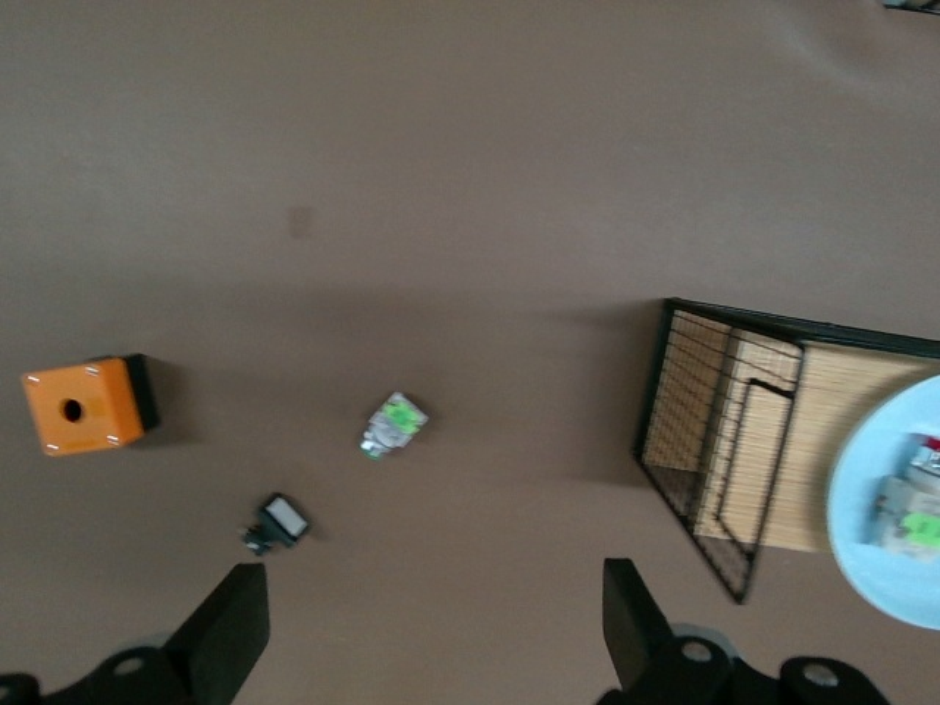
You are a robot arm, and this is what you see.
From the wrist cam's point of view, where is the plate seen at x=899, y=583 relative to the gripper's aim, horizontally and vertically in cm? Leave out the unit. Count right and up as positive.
+32.4, -12.6
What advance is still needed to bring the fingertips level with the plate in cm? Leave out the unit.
24.4
